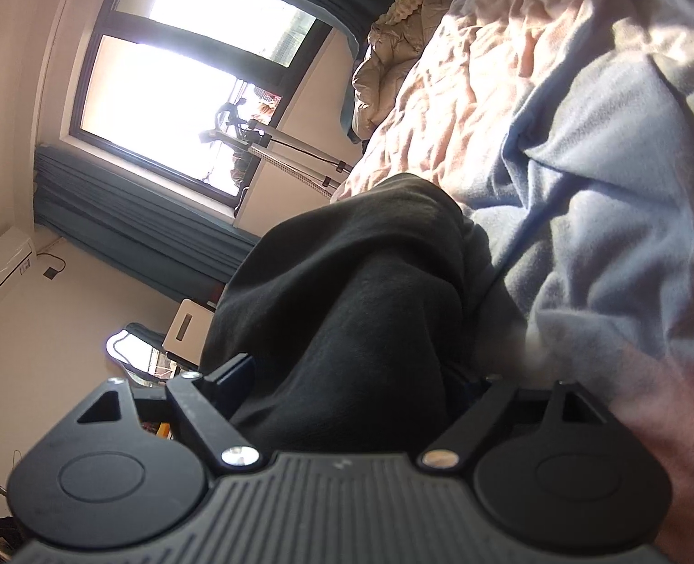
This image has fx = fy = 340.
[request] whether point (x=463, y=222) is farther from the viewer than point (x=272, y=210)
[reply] no
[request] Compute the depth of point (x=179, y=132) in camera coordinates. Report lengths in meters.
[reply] 1.70 m
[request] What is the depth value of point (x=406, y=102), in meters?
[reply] 0.42 m
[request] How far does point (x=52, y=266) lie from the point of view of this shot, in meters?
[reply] 1.61 m
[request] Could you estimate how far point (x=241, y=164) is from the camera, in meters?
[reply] 1.84 m
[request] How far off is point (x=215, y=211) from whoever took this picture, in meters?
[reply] 1.85 m
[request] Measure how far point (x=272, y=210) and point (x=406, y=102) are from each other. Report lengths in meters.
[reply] 1.50 m
